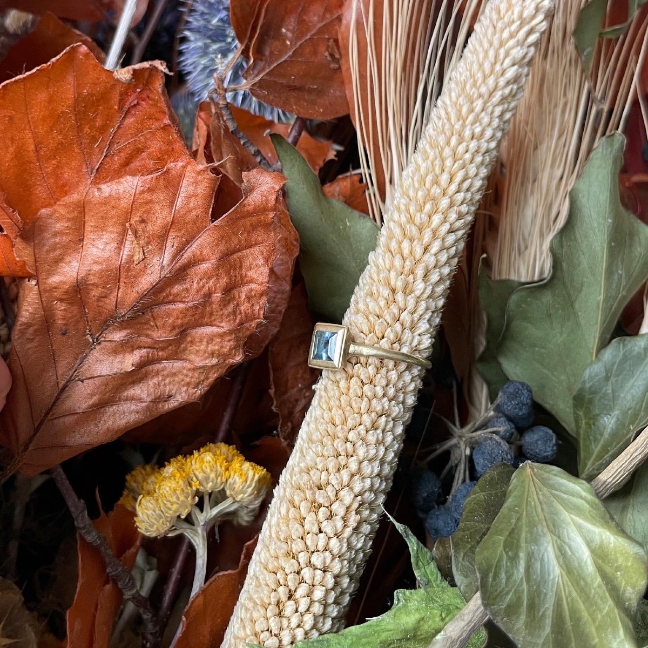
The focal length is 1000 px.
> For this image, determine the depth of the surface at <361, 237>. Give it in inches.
7.5 in
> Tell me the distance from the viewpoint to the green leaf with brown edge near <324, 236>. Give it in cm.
18.9 cm
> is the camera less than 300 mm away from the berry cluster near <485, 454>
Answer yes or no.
yes
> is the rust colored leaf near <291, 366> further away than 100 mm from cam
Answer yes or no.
yes
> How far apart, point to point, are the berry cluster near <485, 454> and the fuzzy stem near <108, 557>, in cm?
6.8 cm
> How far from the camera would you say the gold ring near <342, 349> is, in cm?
16.6 cm
